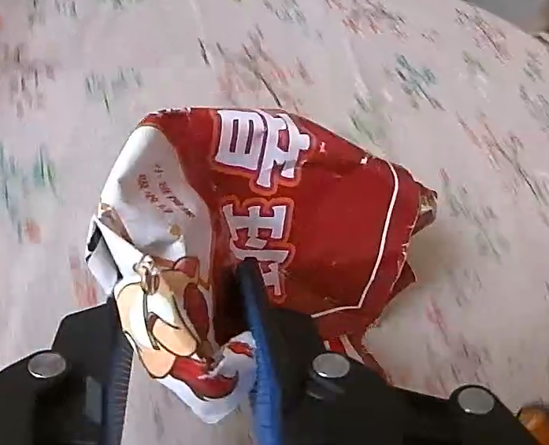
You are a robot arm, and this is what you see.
how far away is point (346, 271) from point (69, 271)
In m, please. No need to be exact. Answer in JSON.
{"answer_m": 0.08}
Point (69, 271): more than 0.3 m from the lens or not? Answer in JSON.
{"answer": false}
Depth reading at point (403, 424) (m)? No need to be exact. Answer in JSON.
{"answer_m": 0.07}
I want to know how far point (115, 266) is from the camera. In m, please. No need to be exact. Answer in JSON.
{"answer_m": 0.10}
Point (346, 271): more than 0.1 m from the lens or not? Answer in JSON.
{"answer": true}
Report the depth value at point (271, 262). In m, please. No need to be exact. Answer in JSON.
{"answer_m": 0.14}
What's the straight distance from point (403, 424) over to point (543, 280) (m)? No need to be exact. Answer in JSON.
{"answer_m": 0.20}
Could you estimate how far point (72, 38) is from the camera (m)? No need to be exact. Answer in JSON.
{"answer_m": 0.17}
